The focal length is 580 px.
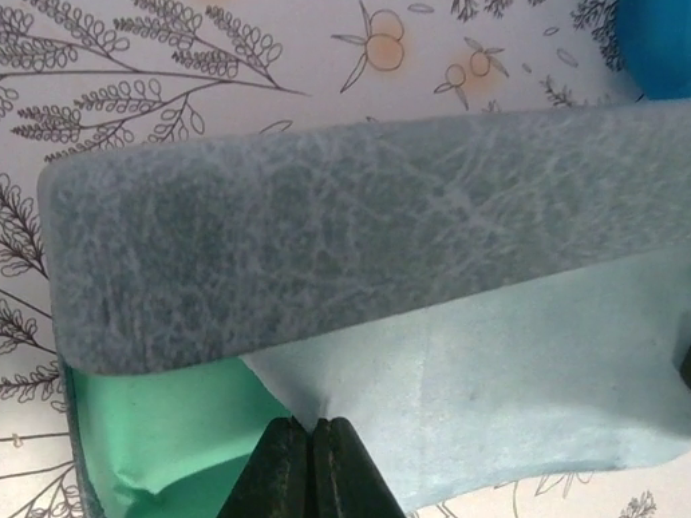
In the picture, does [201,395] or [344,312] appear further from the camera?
[201,395]

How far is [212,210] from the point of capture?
0.043 metres

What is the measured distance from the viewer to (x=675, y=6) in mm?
161

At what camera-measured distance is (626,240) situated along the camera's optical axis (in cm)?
6.6

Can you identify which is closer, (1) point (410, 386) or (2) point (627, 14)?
(1) point (410, 386)

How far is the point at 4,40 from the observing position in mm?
105

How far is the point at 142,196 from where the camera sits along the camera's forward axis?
41mm

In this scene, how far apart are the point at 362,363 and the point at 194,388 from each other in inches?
1.48

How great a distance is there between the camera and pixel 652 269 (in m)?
0.141

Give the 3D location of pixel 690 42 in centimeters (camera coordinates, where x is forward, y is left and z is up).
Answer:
(15.9, -9.1, 5.8)

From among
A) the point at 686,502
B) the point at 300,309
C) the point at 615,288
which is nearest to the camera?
the point at 300,309

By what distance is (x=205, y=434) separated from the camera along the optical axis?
0.129 m

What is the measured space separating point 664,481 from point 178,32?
8.50 inches

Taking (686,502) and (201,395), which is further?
(686,502)

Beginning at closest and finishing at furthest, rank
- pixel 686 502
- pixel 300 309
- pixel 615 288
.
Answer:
pixel 300 309, pixel 615 288, pixel 686 502

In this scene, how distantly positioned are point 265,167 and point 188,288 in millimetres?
11

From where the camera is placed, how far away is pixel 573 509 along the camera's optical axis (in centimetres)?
19.4

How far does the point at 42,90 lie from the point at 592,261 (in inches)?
4.05

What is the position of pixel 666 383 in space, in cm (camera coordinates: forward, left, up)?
(15.1, -7.9, -3.1)

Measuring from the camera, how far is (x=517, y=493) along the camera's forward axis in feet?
0.594

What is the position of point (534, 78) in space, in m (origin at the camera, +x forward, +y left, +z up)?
(0.168, -0.054, 0.052)

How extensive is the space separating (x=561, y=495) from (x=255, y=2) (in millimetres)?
171

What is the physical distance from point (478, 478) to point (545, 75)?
0.370 ft
